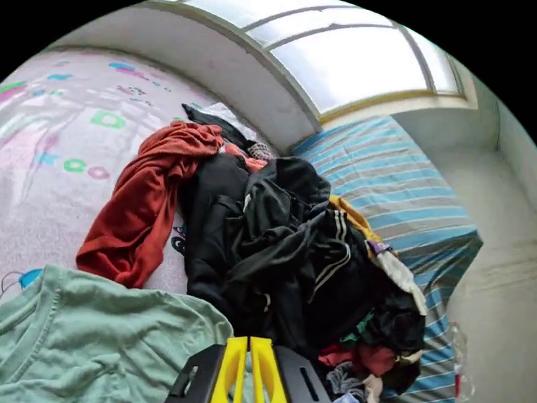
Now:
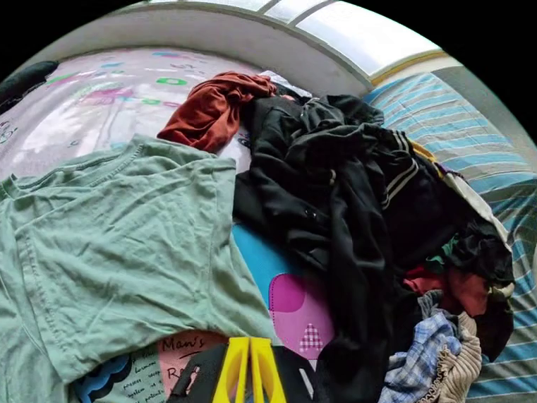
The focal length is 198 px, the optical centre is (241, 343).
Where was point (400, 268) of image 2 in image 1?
[315, 349]
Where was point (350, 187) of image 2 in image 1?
[284, 318]
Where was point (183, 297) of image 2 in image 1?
out of view
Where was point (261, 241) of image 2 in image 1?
hidden
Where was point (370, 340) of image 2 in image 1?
out of view
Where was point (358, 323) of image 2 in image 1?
out of view
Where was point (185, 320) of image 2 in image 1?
out of view
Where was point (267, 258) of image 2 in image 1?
out of view
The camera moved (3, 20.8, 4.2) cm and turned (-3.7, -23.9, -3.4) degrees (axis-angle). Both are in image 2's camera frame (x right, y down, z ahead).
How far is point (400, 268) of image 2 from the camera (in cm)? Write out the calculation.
In image 1: (315, 349)
Lens distortion: too large to triangulate
Depth by eye: about 41.8 cm
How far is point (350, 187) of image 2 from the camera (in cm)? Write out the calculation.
In image 1: (284, 318)
Lens distortion: too large to triangulate
Depth by eye: about 24.4 cm
